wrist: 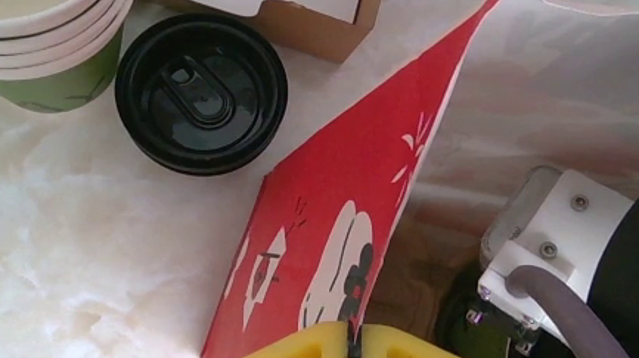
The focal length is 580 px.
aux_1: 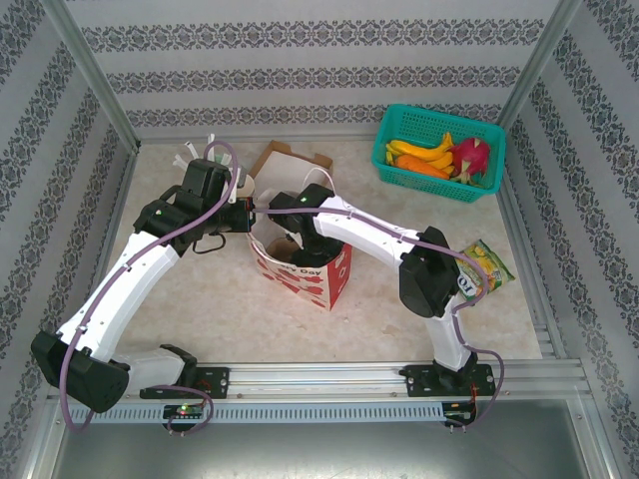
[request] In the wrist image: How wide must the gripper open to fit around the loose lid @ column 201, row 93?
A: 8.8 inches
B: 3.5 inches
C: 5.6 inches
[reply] B: 3.5 inches
